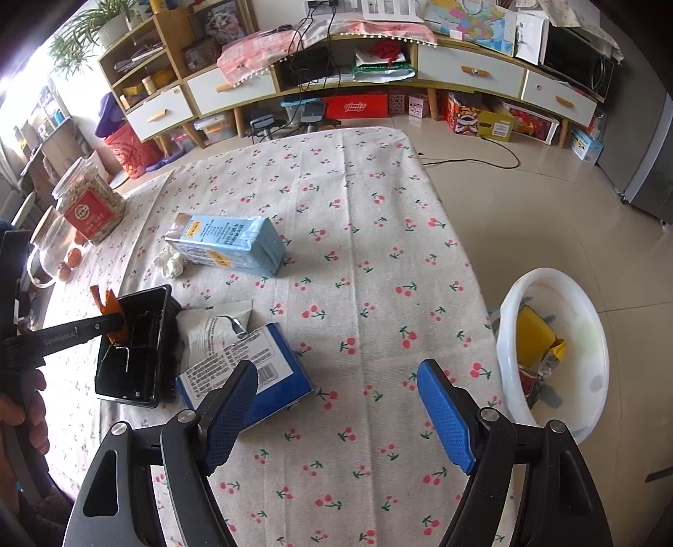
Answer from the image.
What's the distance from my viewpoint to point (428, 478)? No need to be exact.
14 centimeters.
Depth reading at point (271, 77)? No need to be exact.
70 centimeters.
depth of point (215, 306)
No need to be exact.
22 centimeters.
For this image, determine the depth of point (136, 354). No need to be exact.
19 centimeters.
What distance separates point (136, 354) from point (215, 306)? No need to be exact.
10 centimeters.
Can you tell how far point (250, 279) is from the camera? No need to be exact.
23 centimeters.
